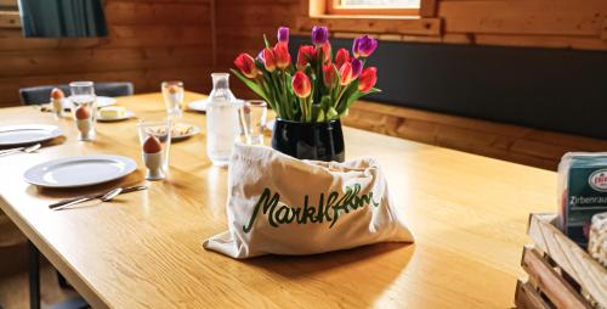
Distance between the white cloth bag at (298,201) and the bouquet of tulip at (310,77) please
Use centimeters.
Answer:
31.8 cm
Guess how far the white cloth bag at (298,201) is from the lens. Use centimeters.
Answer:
120.0 cm
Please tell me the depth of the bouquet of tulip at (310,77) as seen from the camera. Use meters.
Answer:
1.430 m
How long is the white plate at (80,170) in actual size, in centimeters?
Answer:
23.8 cm
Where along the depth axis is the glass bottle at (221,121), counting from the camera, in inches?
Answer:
67.1 in
